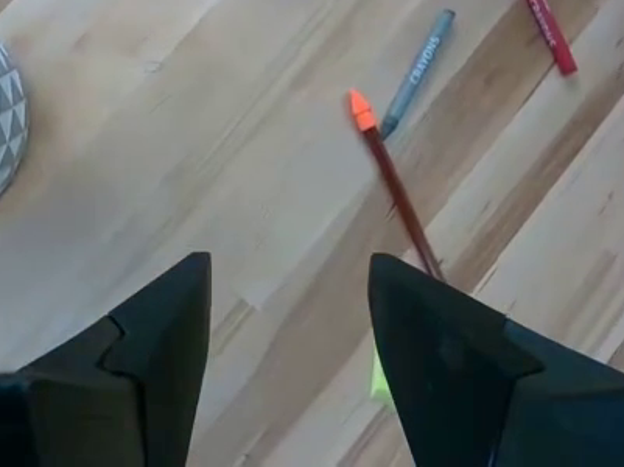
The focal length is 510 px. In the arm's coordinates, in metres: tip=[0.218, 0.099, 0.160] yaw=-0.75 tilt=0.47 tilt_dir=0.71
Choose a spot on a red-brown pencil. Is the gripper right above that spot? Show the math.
Red-brown pencil: pixel (400, 196)
Where the gripper would land: (254, 261)
Error right in the picture: about 0.084 m
Error up in the picture: about 0.037 m
Picture right, in the arm's axes = (cos(yaw), sin(yaw)) = (cos(-0.75), sin(-0.75)) = (0.732, -0.682)
Picture up, in the arm's axes = (-sin(yaw), cos(yaw)) = (0.682, 0.732)
Move = error right * picture right + error up * picture up = 0.084 * (0.732, -0.682) + 0.037 * (0.682, 0.732) = (0.087, -0.030) m
Target = tip + move = (0.218, 0.099) + (0.087, -0.030) = (0.305, 0.069) m
Length of the move = sqrt(0.087^2 + (-0.030)^2) = 0.092 m
Lined up (within 0.02 m)? 0.092 >= 0.02, so no
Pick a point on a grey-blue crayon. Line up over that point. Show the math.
Grey-blue crayon: pixel (417, 63)
Where the gripper would land: (254, 261)
Error right in the picture: about 0.096 m
Error up in the picture: about 0.117 m
Picture right, in the arm's axes = (cos(yaw), sin(yaw)) = (cos(-0.75), sin(-0.75)) = (0.732, -0.682)
Picture up, in the arm's axes = (-sin(yaw), cos(yaw)) = (0.682, 0.732)
Move = error right * picture right + error up * picture up = 0.096 * (0.732, -0.682) + 0.117 * (0.682, 0.732) = (0.150, 0.020) m
Target = tip + move = (0.218, 0.099) + (0.150, 0.020) = (0.368, 0.119) m
Length of the move = sqrt(0.150^2 + 0.020^2) = 0.151 m
Already lined up (within 0.02 m)? 0.151 >= 0.02, so no
